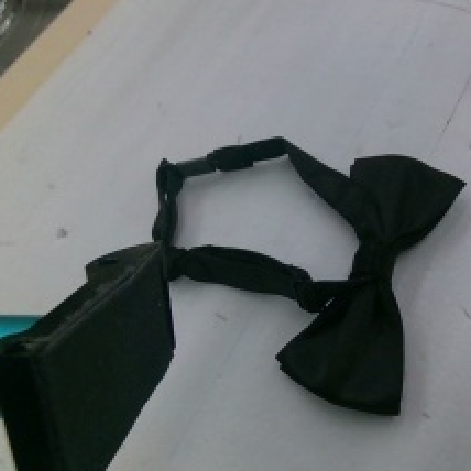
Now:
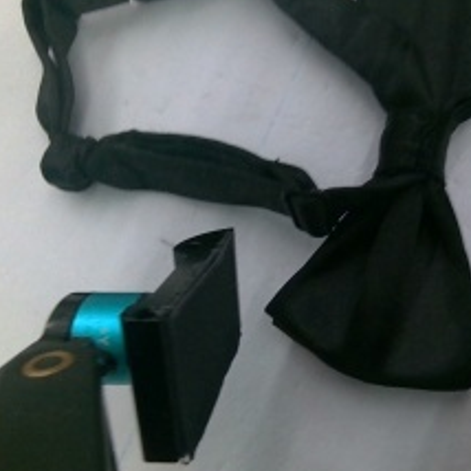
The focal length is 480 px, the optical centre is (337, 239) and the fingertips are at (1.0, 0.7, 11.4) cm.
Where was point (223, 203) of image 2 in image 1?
[257, 292]
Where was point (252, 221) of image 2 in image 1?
[273, 304]
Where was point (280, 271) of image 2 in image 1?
[288, 336]
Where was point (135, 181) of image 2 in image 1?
[206, 276]
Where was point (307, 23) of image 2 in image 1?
[318, 189]
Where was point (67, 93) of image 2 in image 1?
[172, 220]
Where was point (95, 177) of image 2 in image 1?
[182, 272]
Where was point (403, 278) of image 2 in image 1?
[360, 339]
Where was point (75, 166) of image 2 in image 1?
[172, 264]
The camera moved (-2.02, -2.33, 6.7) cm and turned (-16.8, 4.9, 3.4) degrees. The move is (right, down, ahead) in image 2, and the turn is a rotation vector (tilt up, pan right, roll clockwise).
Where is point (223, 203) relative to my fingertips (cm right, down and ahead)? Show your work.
In image 1: (257, 292)
Lens distortion: small
With the camera's turn undone = (257, 292) rotated by (16.8, -4.9, -3.4) degrees = (212, 156)
Parallax in y = 156 - 203 = -47 px
Pixels from centre = 156 - 239 = -83 px
Depth = (focal length * move down - pixels from centre * move ahead) / parallax = (480 * (-2.33) - (-83) * 6.7) / (-47) = (-1118.4 - (-556.1)) / (-47) = -562.3 / (-47) = 12.0 cm
Right of the camera = (x - centre x) * depth / focal length = (223 - 337) * 12.0 / 480 = -2.9 cm
Down from the camera = (y - centre y) * depth / focal length = (203 - 239) * 12.0 / 480 = -0.9 cm
Offset = (right, down, depth) - fingertips = (-2.9, -0.9, 12.0) - (1.0, 0.7, 11.4) = (-3.9, -1.6, 0.6) cm
Between the fingers? maybe
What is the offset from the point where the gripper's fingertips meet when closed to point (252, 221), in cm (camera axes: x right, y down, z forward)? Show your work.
In image 1: (273, 304)
Lens distortion: small
With the camera's turn undone = (273, 304) rotated by (16.8, -4.9, -3.4) degrees = (230, 167)
Parallax in y = 167 - 221 = -54 px
Pixels from centre = 167 - 239 = -72 px
Depth = (focal length * move down - pixels from centre * move ahead) / parallax = (480 * (-2.33) - (-72) * 6.7) / (-54) = (-1118.4 - (-482.4)) / (-54) = -636 / (-54) = 11.8 cm
Right of the camera = (x - centre x) * depth / focal length = (252 - 337) * 11.8 / 480 = -2.1 cm
Down from the camera = (y - centre y) * depth / focal length = (221 - 239) * 11.8 / 480 = -0.4 cm
Offset = (right, down, depth) - fingertips = (-2.1, -0.4, 11.8) - (1.0, 0.7, 11.4) = (-3.1, -1.1, 0.4) cm
Between the fingers? maybe
